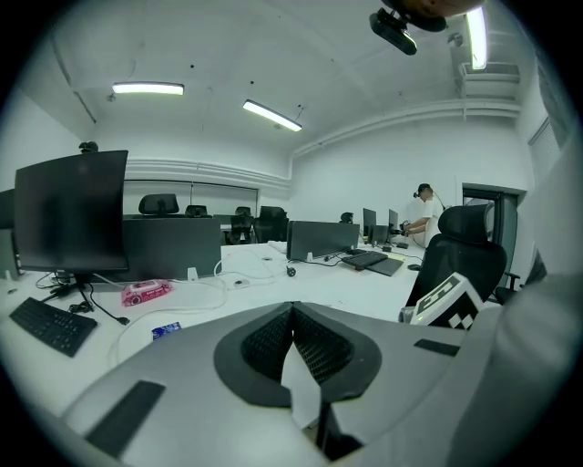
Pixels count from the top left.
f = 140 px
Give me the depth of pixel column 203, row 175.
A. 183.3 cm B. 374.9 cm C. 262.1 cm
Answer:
C.
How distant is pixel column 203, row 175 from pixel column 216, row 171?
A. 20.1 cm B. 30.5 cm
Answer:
B.
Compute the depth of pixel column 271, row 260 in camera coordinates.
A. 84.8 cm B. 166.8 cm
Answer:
A.
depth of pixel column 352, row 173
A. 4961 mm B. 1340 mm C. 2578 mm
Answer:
C.
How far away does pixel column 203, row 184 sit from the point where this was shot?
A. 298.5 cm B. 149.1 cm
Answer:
A.
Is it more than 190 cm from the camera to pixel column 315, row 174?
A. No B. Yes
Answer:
B.
